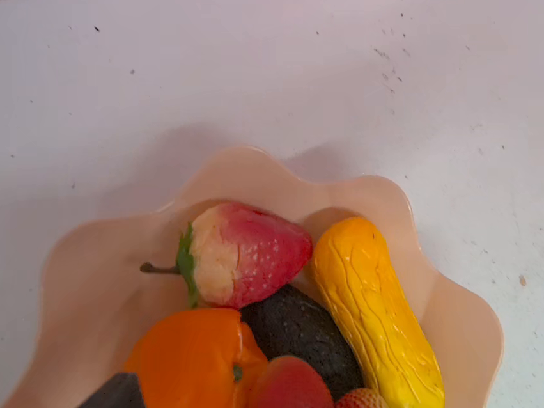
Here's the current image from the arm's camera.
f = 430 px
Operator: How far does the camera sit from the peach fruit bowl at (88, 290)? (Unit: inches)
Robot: 9.6 inches from the camera.
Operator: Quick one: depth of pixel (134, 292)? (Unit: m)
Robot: Roughly 0.258 metres from the viewpoint.
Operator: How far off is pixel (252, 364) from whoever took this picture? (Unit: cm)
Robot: Close to 22.2 centimetres.
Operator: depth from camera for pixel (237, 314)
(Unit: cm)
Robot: 23.4 centimetres or so.
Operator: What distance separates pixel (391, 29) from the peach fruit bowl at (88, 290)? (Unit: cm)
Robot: It comes to 33.7 centimetres.
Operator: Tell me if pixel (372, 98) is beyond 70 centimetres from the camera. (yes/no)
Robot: no
